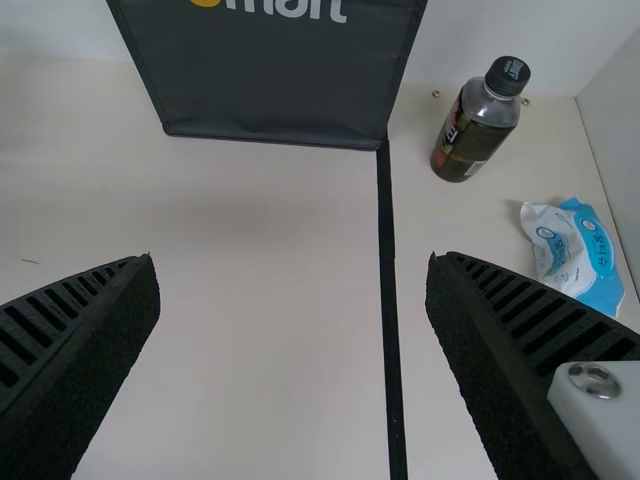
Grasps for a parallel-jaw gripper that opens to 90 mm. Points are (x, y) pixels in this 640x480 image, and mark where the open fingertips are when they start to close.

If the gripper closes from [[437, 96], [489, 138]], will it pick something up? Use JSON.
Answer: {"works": false, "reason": "misses"}

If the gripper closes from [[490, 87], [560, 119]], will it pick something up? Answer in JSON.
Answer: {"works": false, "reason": "finger_hits_object"}

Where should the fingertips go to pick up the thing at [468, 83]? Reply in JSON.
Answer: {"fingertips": [[461, 79], [530, 110]]}

